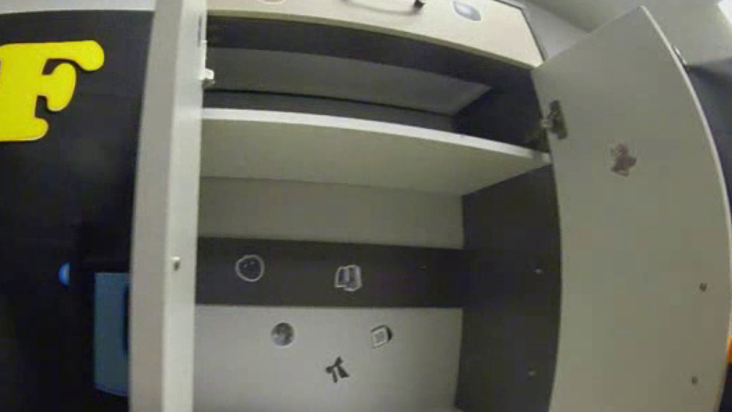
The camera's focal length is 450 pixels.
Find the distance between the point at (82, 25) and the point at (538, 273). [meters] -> 1.151
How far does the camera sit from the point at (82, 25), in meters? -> 0.877
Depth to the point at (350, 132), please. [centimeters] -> 56.1
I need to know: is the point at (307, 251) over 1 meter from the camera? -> no
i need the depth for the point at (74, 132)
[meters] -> 0.791
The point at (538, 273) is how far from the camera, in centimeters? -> 64.4
